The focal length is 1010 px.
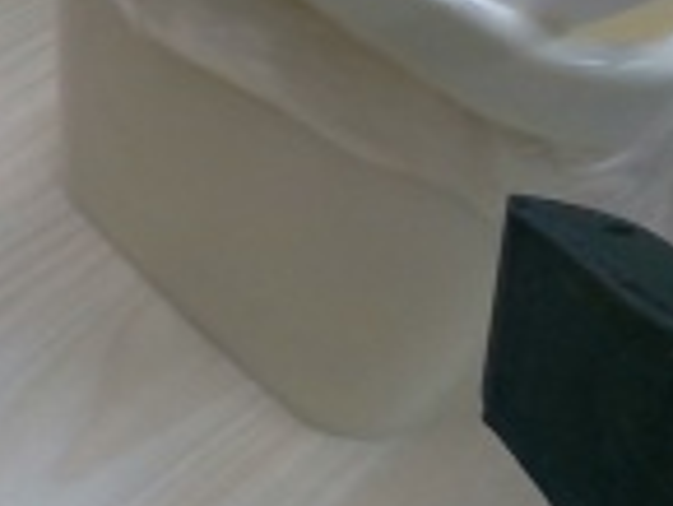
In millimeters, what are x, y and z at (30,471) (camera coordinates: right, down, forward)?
(-81, 59, 262)

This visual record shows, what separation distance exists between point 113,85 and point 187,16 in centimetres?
5.5

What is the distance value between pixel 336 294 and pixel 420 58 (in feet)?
0.267

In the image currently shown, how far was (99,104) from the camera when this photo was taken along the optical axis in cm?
26.9

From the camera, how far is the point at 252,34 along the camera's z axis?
204mm

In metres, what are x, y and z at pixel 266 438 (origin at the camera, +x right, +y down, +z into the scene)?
(-0.020, 0.052, 0.288)

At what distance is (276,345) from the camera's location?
277 mm

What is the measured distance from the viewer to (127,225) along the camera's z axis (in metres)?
0.297

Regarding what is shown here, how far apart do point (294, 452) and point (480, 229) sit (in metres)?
0.108

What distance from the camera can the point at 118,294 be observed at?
30.2cm

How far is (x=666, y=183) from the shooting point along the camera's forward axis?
0.744 ft

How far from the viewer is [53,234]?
308 millimetres

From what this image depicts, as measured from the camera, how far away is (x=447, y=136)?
19.2cm

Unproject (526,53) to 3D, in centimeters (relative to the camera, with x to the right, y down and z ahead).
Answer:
(2.9, -3.2, 17.1)

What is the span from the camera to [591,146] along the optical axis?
182 millimetres

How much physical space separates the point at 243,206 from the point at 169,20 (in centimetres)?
5.3
